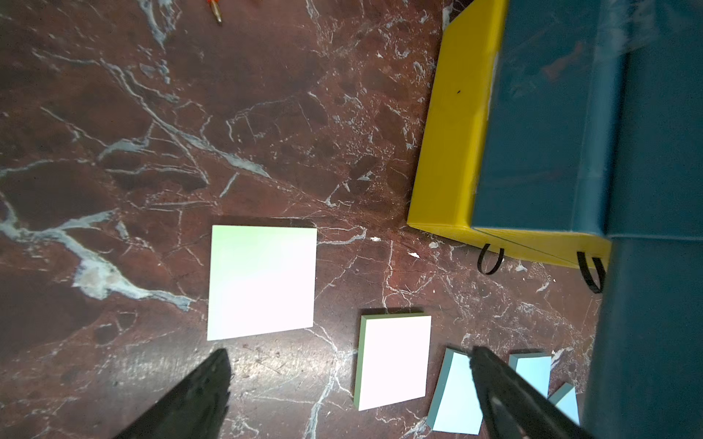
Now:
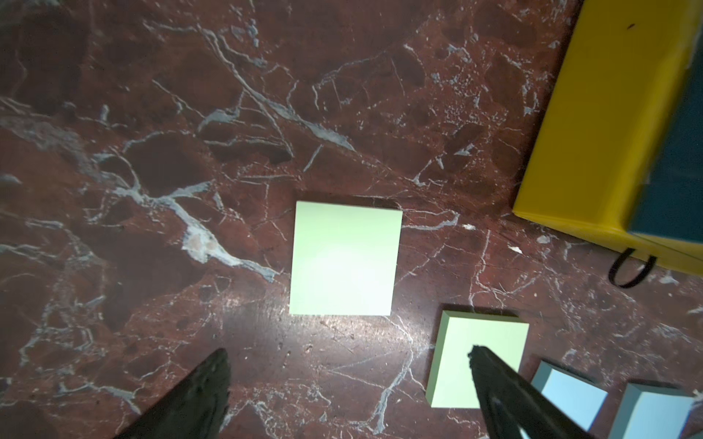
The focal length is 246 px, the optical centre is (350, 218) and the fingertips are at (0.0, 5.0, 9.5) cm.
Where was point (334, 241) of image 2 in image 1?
[253, 261]
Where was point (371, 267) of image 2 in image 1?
[291, 282]
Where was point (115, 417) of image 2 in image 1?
out of view
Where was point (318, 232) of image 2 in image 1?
[236, 253]
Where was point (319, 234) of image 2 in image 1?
[237, 255]
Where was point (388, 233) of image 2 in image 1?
[304, 249]
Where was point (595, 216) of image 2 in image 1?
[452, 219]
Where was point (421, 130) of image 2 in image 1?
[328, 160]
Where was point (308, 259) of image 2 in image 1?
[226, 281]
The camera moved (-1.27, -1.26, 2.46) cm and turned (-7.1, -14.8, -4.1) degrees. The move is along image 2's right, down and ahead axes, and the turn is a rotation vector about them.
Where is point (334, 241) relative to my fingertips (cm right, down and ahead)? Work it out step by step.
Same point in image 1: (253, 261)
Lens distortion: small, but non-square pixels can throw off triangulation
Depth by eye ≈ 17.7 cm
Right of the camera ≈ -1.1 cm
Down from the camera ≈ 1.5 cm
From the fingertips = (right, down, depth) − fingertips = (-1.1, 1.5, 17.7) − (0.0, 5.0, 9.5) = (-1.1, -3.5, 8.2) cm
If I closed now, would that point be between the fingertips? no
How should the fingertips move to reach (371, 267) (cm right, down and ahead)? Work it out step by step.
Same point in image 1: (291, 282)
Lens distortion: small
With the camera's turn undone = (291, 282) rotated by (7.1, 14.8, 4.1) degrees = (353, 247)
Disparity in y = 247 − 267 = -20 px
Pixels from centre = 247 − 218 = 29 px
Depth = (focal length × move down − pixels from centre × move ahead) / disparity = (246 × (-1.26) − 29 × 2.46) / (-20) = (-309.96 − 71.34) / (-20) = -381.3 / (-20) = 19.1 cm
Right of the camera ≈ 1.7 cm
Down from the camera ≈ 3.6 cm
From the fingertips = (right, down, depth) − fingertips = (1.7, 3.6, 19.1) − (0.0, 5.0, 9.5) = (1.7, -1.4, 9.6) cm
If I closed now, would that point be between the fingertips? no
